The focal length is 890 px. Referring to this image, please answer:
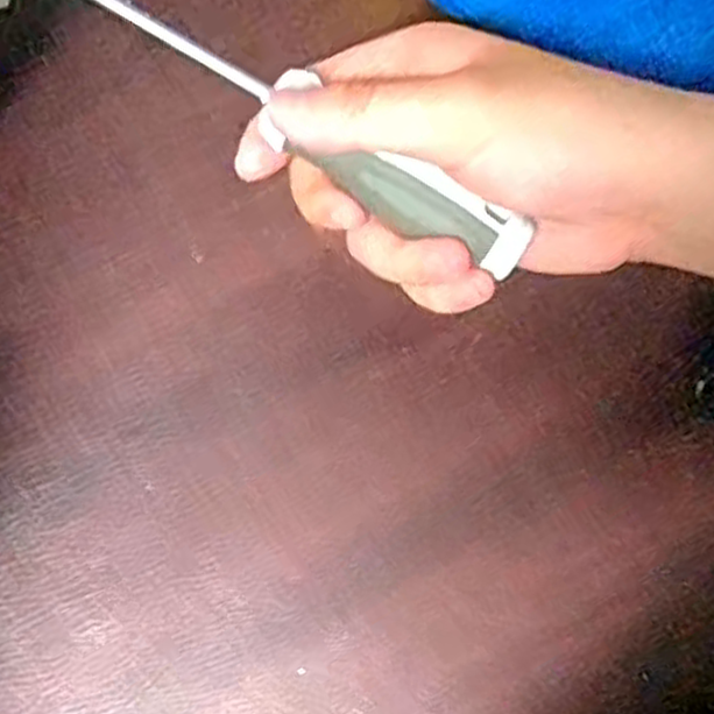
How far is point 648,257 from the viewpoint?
0.285m

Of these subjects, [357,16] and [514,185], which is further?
[357,16]

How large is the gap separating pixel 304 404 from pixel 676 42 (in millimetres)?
189

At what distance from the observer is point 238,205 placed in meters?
0.369

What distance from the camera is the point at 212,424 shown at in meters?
0.344

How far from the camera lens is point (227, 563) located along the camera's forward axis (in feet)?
1.076

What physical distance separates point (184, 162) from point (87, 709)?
0.219m

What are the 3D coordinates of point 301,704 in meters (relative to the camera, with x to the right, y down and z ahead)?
(-0.021, 0.128, 0.315)

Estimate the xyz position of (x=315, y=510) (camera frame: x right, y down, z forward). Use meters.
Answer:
(-0.016, 0.059, 0.336)

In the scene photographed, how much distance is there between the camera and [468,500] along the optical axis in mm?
341

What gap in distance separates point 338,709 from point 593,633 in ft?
0.328

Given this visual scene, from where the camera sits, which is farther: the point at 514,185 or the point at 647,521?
the point at 647,521

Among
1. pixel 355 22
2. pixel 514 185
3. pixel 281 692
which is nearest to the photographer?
pixel 514 185

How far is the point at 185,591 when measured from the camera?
32.4 centimetres

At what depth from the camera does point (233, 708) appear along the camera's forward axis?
31.2cm

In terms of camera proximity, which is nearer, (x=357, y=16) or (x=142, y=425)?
(x=142, y=425)

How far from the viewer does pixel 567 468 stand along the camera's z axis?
0.340m

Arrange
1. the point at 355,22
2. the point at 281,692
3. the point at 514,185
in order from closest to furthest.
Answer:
the point at 514,185
the point at 281,692
the point at 355,22

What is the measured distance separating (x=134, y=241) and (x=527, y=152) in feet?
0.586

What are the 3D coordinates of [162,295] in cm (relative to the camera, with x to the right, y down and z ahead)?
(-7.8, -2.4, 36.0)

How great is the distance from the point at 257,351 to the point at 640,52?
0.585 ft

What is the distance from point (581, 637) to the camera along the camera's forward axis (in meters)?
0.326

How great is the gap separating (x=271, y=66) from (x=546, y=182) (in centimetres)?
18.0
